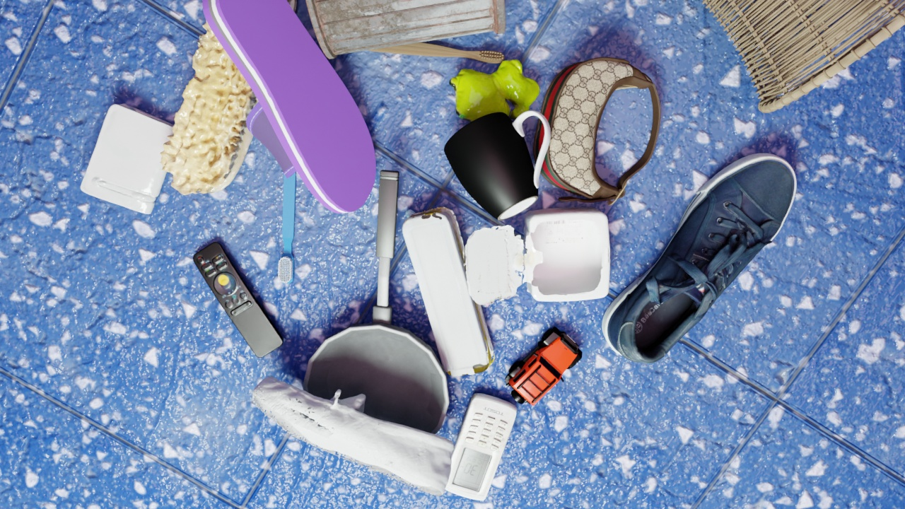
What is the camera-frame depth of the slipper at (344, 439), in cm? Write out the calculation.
Edges: (255, 387), (449, 467)
Real size across the view ≈ 24.3 cm
Size in pixels = √((449 - 255)² + (467 - 387)²) = 210 px
Focal length ≈ 650 px
Distance from the camera = focal length × real size / size in pixels = 650 × 24.3 / 210 = 75.2 cm
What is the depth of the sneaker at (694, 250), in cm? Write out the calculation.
Edges: (785, 160), (614, 351)
Real size across the view ≈ 29.0 cm
Size in pixels = √((785 - 614)² + (351 - 160)²) = 256 px
Distance from the camera = focal length × real size / size in pixels = 650 × 29.0 / 256 = 73.6 cm
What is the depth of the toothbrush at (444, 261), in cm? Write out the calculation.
Edges: (425, 211), (451, 313)
Real size across the view ≈ 12.8 cm
Size in pixels = √((451 - 425)² + (313 - 211)²) = 105 px
Distance from the camera = focal length × real size / size in pixels = 650 × 12.8 / 105 = 79.2 cm
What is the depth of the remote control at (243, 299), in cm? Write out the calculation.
Edges: (203, 248), (271, 351)
Real size across the view ≈ 15.3 cm
Size in pixels = √((271 - 203)² + (351 - 248)²) = 123 px
Distance from the camera = focal length × real size / size in pixels = 650 × 15.3 / 123 = 80.9 cm
